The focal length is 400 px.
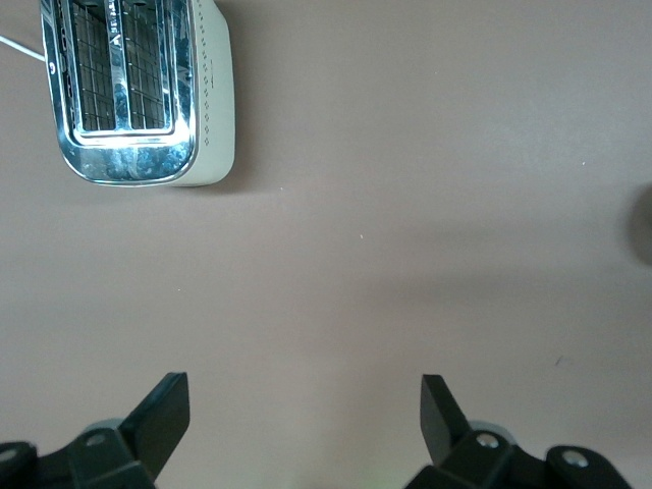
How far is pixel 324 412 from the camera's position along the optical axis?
64.5cm

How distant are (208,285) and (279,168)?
0.213m

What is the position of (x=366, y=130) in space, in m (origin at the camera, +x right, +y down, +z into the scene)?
(0.054, -0.172, 0.575)

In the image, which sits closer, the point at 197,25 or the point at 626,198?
the point at 197,25

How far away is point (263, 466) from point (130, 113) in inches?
22.63

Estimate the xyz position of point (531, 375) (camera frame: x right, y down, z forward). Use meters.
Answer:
(0.324, 0.203, 0.628)

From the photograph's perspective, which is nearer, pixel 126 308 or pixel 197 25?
pixel 197 25

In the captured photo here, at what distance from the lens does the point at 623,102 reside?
562mm

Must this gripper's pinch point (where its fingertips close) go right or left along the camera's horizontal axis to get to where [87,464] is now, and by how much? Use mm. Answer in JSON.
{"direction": "left", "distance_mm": 48}

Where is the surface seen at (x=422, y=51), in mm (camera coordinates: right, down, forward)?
(132, -280, 557)

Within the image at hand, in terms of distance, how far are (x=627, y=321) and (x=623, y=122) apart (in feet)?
0.991

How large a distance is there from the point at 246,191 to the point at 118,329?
0.306 m

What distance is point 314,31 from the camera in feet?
1.823

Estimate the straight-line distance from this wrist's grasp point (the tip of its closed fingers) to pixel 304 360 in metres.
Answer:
0.482

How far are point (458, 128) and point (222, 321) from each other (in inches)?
18.23

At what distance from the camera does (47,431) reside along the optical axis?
659 millimetres

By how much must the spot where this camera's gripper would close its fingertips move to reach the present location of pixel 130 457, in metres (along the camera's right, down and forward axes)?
(-0.038, -0.012, -0.070)

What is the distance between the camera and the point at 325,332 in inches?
24.56

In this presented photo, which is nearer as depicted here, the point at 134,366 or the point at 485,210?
the point at 485,210

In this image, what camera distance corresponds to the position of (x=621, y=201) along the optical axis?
583 mm

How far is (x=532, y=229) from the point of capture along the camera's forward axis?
1.945ft

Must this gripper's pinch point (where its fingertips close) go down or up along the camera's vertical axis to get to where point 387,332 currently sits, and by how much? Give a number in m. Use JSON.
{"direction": "down", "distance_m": 0.070}

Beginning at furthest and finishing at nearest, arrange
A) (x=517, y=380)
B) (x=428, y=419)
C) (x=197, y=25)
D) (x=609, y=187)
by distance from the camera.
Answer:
(x=517, y=380) → (x=609, y=187) → (x=197, y=25) → (x=428, y=419)

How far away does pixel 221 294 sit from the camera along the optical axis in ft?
2.027

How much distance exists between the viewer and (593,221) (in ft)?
1.932

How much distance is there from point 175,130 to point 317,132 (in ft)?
0.736

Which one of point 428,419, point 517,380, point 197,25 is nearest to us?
point 428,419
